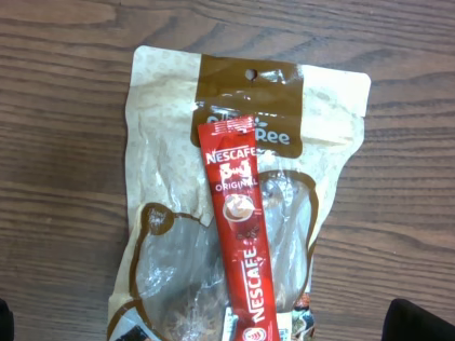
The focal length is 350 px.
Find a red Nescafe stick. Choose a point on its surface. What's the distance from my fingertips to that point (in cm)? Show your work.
Where the fingertips would meet: at (188, 319), depth ≈ 9.5 cm
Red Nescafe stick: at (227, 136), depth ≈ 20.5 cm
Forward = object depth - fingertip depth = 20.5 - 9.5 = 11.0 cm
Right of the fingertips ≈ 2.2 cm
Down from the fingertips ≈ -6.8 cm
Distance = √(forward² + right² + down²) = √(11.0² + 2.2² + (-6.8)²) = 13.1 cm
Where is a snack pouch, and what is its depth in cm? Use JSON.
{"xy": [193, 90], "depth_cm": 21.9}
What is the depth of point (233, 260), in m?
0.213
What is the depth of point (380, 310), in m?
0.264
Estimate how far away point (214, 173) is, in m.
0.206
